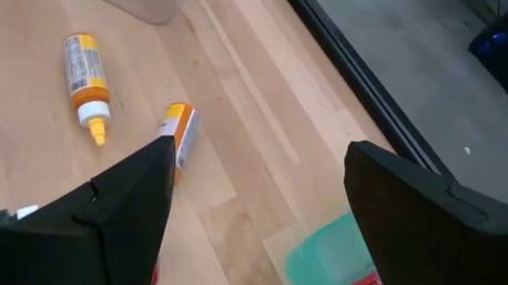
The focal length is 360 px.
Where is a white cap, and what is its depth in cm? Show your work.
Location: (95, 109)
Endpoints: (79, 117), (108, 107)
Apparent size = √((108 − 79)² + (117 − 107)²) = 31 px
Real size ≈ 2.7 cm
Depth = focal length × real size ÷ apparent size = 360 × 2.7 ÷ 31 = 31.4 cm
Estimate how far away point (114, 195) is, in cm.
6.8
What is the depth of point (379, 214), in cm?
8.4
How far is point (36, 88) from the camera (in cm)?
35.0
